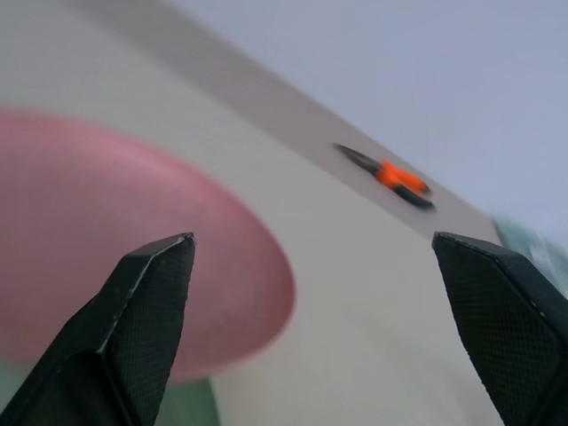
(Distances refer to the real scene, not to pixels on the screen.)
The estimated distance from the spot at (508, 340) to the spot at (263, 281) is 157mm.
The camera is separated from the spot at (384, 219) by 434mm.
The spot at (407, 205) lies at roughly 514mm from the camera.
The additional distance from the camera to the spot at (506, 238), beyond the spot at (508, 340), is 553mm.
